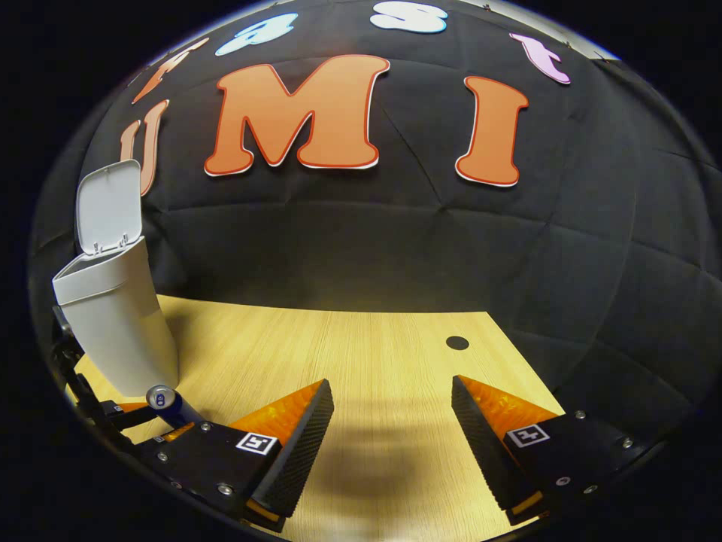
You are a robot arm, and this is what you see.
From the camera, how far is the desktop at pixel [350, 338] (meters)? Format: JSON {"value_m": 0.556}
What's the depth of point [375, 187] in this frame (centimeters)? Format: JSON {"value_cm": 50.8}
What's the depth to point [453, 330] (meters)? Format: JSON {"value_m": 0.594}
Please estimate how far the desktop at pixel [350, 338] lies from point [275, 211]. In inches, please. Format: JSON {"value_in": 15.1}
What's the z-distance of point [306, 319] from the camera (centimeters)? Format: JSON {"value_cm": 62.7}
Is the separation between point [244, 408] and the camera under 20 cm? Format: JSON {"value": false}
